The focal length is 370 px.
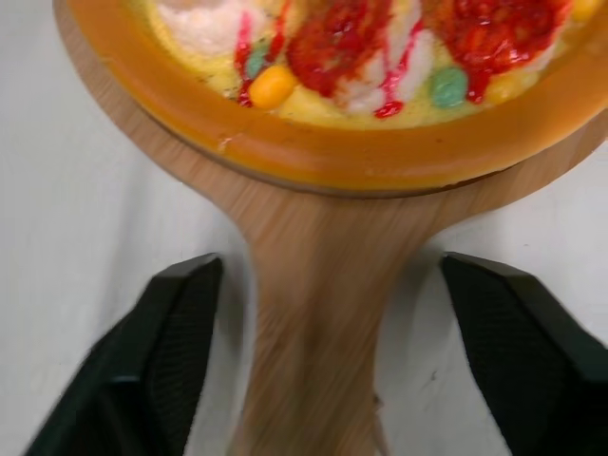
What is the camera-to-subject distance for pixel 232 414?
0.303ft

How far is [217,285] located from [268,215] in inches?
0.91

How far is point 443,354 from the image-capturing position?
9.7 cm

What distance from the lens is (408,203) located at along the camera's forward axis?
0.328 feet

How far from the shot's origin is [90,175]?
0.382 ft

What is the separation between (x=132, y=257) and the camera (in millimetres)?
109

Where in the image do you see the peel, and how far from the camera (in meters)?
(304, 313), 0.094 meters

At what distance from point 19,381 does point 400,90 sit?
128 millimetres

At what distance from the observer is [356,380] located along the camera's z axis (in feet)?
0.30

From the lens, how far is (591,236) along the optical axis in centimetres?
10.7

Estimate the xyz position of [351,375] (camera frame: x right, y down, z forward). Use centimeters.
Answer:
(1.2, 3.7, 9.2)

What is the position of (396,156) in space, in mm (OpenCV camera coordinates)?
(22, -17, 86)

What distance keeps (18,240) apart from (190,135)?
0.219ft

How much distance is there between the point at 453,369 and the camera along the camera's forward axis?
0.10m

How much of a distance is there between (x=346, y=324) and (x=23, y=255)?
0.10 m
